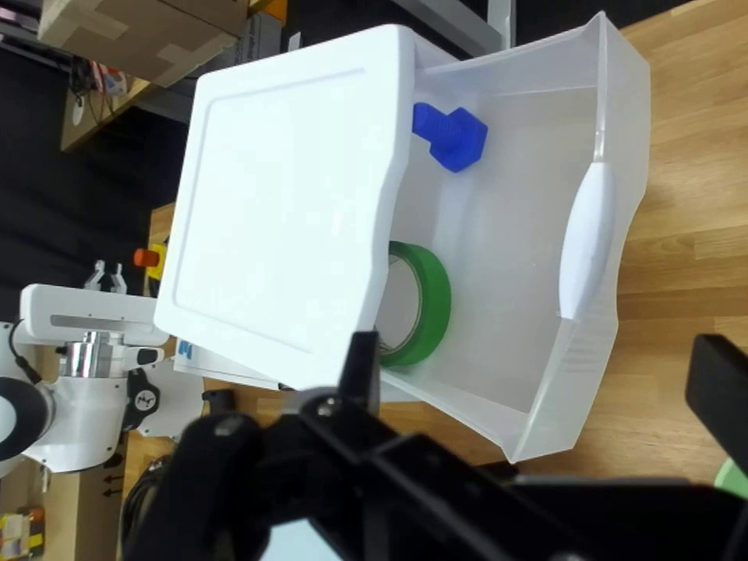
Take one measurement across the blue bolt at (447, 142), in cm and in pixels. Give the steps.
Actual size ≈ 4.4 cm
Edge pixels: (444, 168), (452, 111)
Size in the image = sqrt((452 - 444)^2 + (168 - 111)^2) = 58 px
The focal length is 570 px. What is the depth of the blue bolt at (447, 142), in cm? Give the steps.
Distance from the camera = focal length * actual size / size in the image = 570 * 4.4 / 58 = 43.2 cm
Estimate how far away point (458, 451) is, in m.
0.73
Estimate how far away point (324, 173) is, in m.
0.46
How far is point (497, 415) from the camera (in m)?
0.37
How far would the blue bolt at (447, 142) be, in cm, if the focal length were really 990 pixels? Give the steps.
Distance from the camera = focal length * actual size / size in the image = 990 * 4.4 / 58 = 75.1 cm
